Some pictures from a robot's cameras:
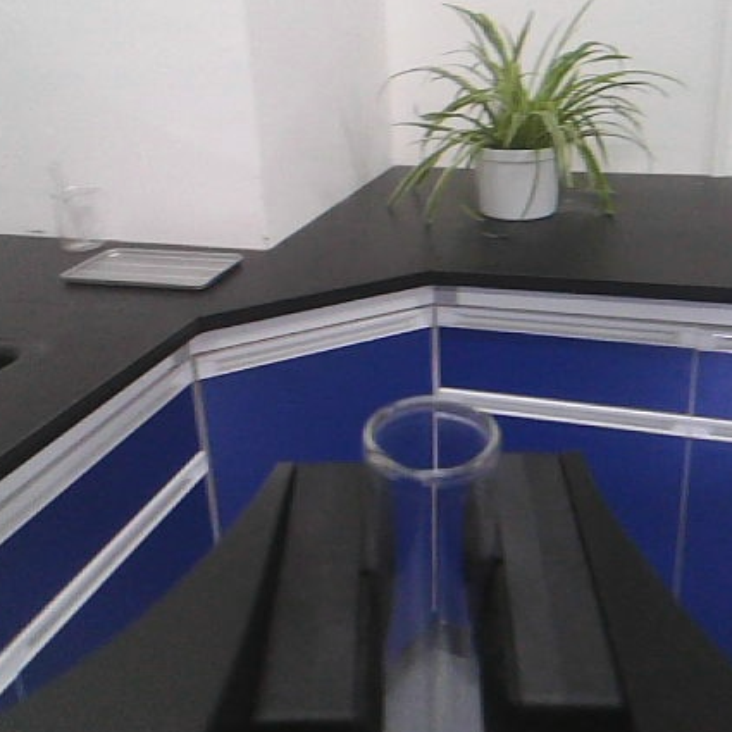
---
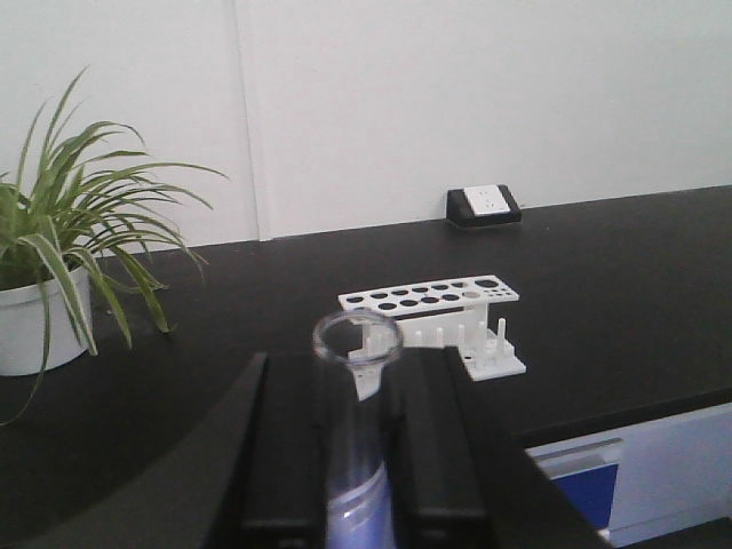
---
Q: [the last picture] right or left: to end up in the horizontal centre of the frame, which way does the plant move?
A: right
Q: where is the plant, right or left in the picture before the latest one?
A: right
